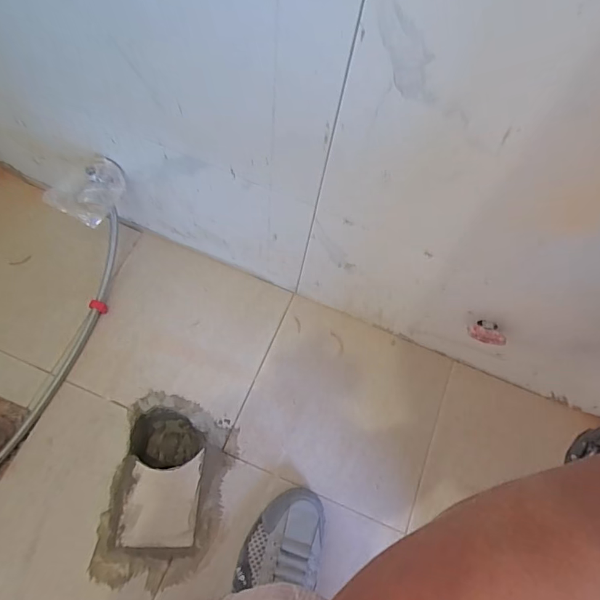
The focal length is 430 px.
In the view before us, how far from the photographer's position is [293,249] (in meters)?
0.620

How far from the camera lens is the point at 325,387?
700mm

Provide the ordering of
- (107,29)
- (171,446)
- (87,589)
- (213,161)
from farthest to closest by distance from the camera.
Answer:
(171,446) > (87,589) > (213,161) > (107,29)

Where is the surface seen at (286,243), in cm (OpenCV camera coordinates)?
(-1.9, -8.1, 61.3)

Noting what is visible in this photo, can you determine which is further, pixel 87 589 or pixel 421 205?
pixel 87 589

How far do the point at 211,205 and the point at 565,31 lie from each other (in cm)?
45.1

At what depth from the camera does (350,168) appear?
42.7 centimetres

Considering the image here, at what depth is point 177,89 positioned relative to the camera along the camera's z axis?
0.419 metres

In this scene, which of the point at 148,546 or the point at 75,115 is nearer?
the point at 75,115

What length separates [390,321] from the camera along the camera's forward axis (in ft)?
2.298

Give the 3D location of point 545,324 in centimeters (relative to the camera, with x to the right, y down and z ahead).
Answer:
(31.6, 3.2, 55.0)

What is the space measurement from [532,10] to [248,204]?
0.379 metres

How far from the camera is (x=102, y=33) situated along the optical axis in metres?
0.394

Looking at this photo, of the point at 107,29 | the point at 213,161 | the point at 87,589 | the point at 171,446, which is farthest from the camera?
the point at 171,446

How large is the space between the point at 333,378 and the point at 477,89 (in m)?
0.498

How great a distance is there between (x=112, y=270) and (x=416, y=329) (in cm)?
51.7

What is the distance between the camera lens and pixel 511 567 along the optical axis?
0.609ft

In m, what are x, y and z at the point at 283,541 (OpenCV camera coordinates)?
(-0.022, 0.326, 0.575)

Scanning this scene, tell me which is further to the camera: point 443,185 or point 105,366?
point 105,366

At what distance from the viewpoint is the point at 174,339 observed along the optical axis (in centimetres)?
69.9

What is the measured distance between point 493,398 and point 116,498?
0.623m

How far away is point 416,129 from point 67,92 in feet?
1.340

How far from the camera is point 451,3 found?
0.849 feet
